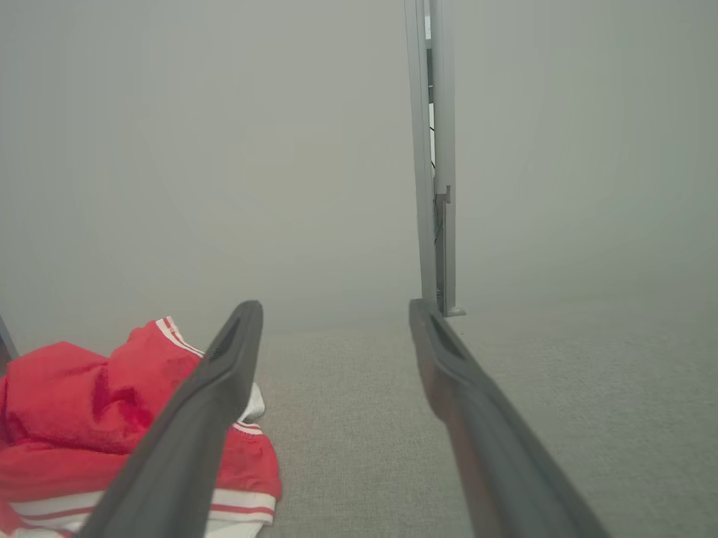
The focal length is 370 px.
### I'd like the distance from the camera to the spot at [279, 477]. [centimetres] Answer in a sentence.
The spot at [279, 477] has a depth from the camera of 27.5 cm.

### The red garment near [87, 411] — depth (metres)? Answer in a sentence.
The red garment near [87, 411] appears at a camera distance of 0.228 m.

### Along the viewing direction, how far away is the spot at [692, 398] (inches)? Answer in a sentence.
From the viewpoint of this photo, the spot at [692, 398] is 11.8 in away.

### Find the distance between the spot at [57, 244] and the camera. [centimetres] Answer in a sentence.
The distance from the camera to the spot at [57, 244] is 72.4 cm.

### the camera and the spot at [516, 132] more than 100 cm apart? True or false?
False.

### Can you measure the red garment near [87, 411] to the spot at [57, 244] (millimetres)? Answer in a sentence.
The distance of the red garment near [87, 411] from the spot at [57, 244] is about 688 mm.

